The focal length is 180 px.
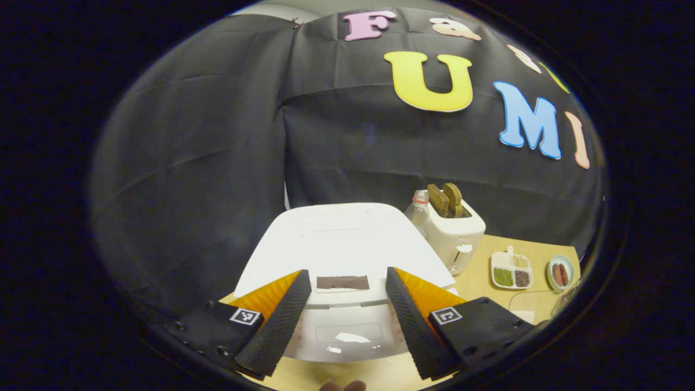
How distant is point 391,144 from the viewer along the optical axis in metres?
0.527

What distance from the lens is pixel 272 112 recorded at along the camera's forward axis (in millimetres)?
603

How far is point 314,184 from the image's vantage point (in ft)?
2.365

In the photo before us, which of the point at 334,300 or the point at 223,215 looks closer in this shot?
the point at 334,300

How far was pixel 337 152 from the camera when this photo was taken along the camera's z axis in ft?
2.034

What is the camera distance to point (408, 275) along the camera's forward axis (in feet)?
0.397

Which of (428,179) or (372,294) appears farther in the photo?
(428,179)

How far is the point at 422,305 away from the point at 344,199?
0.623 meters

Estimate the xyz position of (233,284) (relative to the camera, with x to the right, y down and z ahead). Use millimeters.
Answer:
(-496, 427, 534)

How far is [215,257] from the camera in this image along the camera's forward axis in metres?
0.473

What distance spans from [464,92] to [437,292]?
1.856 feet

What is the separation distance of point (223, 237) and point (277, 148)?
470 mm

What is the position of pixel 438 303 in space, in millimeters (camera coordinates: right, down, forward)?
(52, 68, 70)

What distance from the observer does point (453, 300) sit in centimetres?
6.9

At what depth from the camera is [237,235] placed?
22.19 inches

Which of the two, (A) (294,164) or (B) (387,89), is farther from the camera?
(A) (294,164)

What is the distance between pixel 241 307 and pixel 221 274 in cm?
67.8

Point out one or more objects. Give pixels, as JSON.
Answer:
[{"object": "white box-shaped rice cooker", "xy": [342, 244]}]
